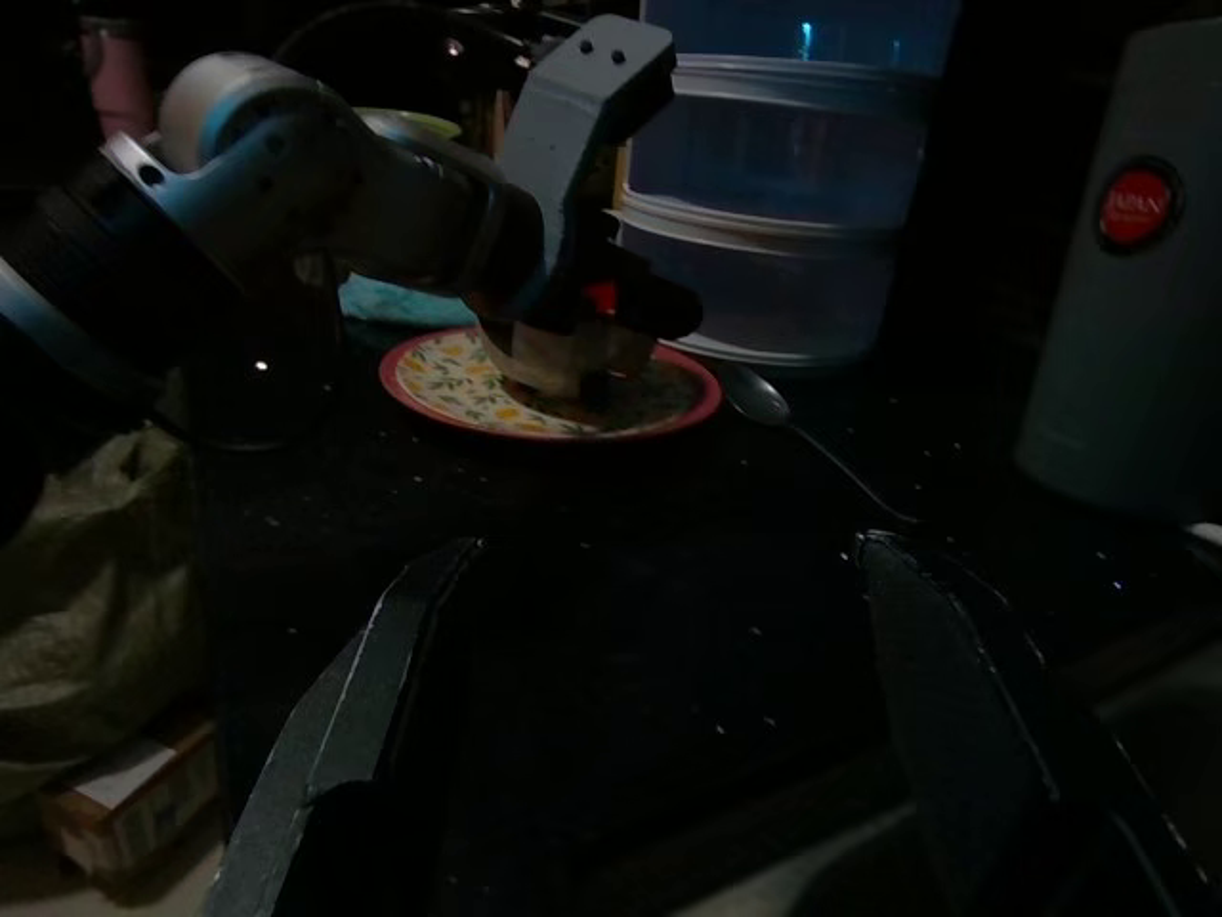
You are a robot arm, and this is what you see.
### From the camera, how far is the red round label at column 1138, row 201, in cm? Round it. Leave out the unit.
38

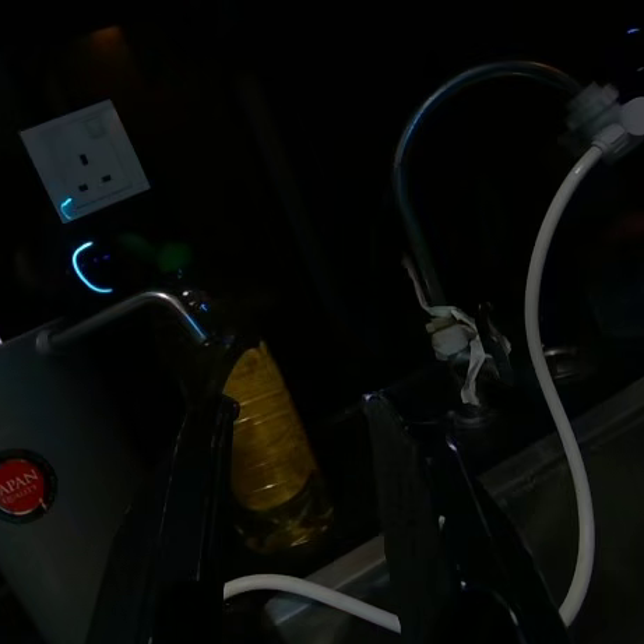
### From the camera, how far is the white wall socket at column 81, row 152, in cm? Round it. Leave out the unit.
47

